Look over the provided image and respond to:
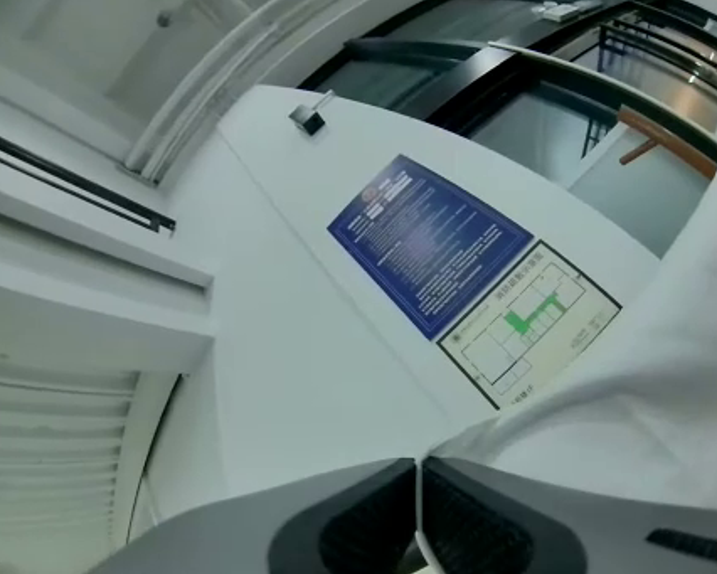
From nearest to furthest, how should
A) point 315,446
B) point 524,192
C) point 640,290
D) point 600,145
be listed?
point 640,290 → point 524,192 → point 315,446 → point 600,145

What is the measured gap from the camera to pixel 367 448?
48.4 cm

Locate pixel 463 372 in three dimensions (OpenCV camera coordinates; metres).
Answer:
(0.194, 0.159, 0.428)

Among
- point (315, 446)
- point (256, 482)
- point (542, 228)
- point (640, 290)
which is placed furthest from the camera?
point (256, 482)

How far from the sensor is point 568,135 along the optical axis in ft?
2.88

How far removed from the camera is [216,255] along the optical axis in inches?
46.14

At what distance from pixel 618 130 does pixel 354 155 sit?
1.16 metres

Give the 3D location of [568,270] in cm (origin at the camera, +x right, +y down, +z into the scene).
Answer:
(38.5, -4.8, 38.1)

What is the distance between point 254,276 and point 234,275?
6.08 inches

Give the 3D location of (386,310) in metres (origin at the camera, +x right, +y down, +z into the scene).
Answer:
(0.060, 0.051, 0.565)

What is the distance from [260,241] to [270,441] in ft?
2.25

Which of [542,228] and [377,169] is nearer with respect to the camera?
[542,228]

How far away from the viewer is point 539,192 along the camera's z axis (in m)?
0.46

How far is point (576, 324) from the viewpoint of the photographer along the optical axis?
1.123 feet

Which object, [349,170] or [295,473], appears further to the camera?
[349,170]

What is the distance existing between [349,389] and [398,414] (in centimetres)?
13.5

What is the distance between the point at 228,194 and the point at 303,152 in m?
0.56

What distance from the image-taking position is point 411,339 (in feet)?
1.67

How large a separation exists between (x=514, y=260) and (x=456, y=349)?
8.39 inches

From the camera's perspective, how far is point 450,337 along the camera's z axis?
0.47 m

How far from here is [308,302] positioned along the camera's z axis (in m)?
0.71

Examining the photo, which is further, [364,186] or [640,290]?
[364,186]

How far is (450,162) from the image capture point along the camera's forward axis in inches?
24.18
